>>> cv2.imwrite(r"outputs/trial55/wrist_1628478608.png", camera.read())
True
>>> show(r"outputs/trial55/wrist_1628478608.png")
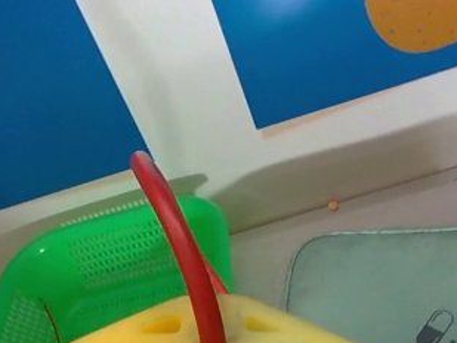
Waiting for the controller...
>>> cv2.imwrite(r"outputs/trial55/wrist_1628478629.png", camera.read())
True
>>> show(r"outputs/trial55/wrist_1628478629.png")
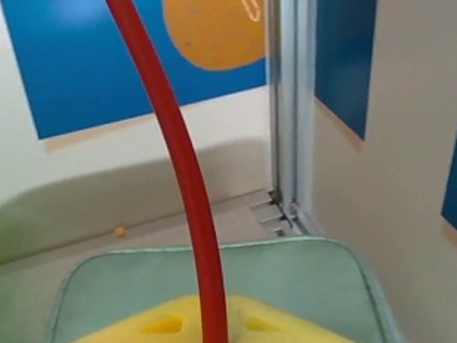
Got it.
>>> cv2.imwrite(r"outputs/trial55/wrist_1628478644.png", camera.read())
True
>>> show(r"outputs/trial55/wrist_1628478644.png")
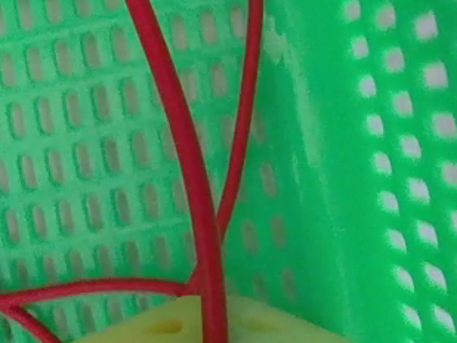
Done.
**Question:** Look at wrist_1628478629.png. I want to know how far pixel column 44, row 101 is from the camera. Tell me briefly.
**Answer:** That's 56.2 centimetres.

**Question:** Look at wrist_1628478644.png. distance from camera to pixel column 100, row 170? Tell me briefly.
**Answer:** It's 13.0 centimetres away.

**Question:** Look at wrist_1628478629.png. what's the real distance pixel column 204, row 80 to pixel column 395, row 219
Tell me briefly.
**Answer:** About 23.7 centimetres.

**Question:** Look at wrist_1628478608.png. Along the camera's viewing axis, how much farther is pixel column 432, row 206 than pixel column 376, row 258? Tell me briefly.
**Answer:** 15.5 centimetres more distance.

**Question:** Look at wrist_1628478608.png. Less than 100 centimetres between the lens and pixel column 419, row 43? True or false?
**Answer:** true

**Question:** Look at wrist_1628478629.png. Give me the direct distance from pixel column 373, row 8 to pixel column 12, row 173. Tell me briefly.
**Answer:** roughly 38.9 centimetres

